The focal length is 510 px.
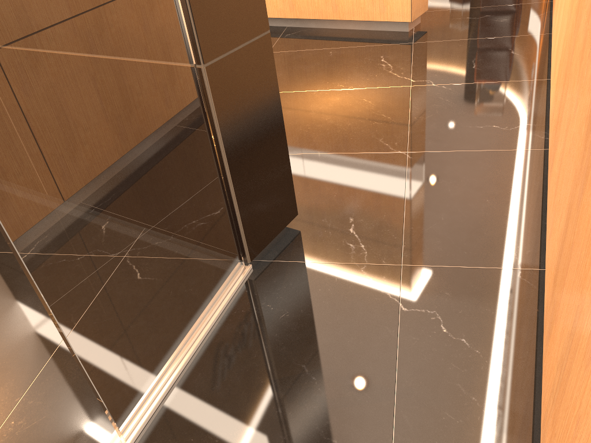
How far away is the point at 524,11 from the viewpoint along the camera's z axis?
487 cm

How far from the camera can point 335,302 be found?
6.75 feet

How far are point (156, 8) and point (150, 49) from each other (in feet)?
0.40

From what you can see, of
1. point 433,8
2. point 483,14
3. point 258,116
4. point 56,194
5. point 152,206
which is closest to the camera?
point 56,194

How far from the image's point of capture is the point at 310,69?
4320 millimetres

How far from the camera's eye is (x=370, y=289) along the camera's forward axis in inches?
82.4

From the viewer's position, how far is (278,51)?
4.84 metres

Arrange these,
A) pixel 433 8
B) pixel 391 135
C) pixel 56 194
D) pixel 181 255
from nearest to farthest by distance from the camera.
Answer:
pixel 56 194 → pixel 181 255 → pixel 391 135 → pixel 433 8

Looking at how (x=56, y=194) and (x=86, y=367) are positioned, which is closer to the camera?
(x=56, y=194)

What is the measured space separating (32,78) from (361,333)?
135cm

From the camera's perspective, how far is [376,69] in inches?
162

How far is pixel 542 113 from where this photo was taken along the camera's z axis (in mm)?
3136

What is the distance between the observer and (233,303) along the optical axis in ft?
6.99

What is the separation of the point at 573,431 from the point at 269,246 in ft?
5.34

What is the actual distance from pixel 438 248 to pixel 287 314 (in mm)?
736

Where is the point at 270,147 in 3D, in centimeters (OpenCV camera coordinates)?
(-10, -31, 218)

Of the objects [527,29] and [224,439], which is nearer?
[224,439]

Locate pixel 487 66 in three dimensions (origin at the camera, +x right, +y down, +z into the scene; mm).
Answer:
(1454, -1178, 3877)

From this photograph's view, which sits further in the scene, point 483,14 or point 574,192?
point 483,14

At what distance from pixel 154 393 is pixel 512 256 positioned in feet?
4.94

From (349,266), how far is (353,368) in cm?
55

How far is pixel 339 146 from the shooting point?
10.3 feet

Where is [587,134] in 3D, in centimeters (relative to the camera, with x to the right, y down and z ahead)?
(72, -21, 126)
